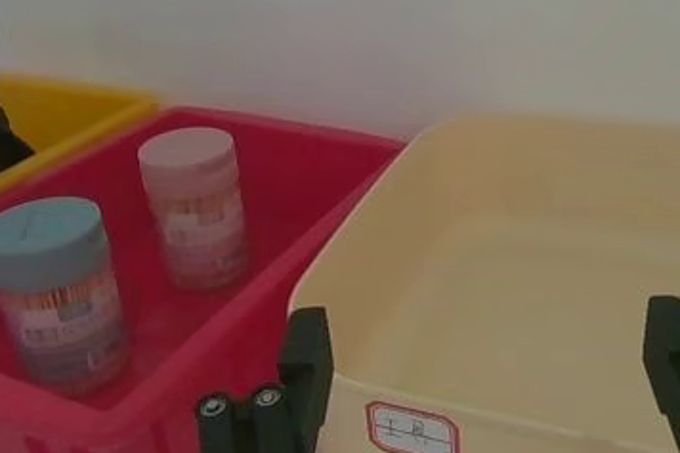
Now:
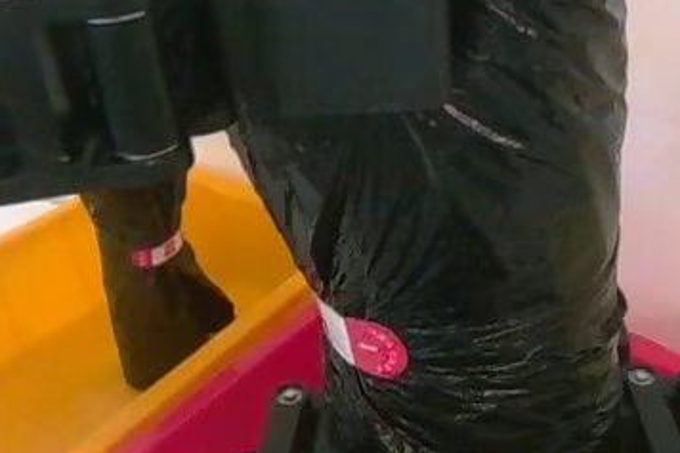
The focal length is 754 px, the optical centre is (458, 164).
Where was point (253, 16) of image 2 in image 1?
moved
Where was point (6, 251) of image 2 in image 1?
out of view
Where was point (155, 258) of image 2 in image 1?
out of view
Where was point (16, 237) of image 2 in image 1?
out of view
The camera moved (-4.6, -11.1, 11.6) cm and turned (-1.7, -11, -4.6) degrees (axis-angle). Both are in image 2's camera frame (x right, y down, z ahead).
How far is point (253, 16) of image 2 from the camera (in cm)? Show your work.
In image 1: it moved, so can't triangulate
Estimated depth ≈ 8.1 cm
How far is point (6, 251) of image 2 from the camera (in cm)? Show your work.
In image 1: out of view, so can't triangulate
Estimated depth ≈ 41.9 cm
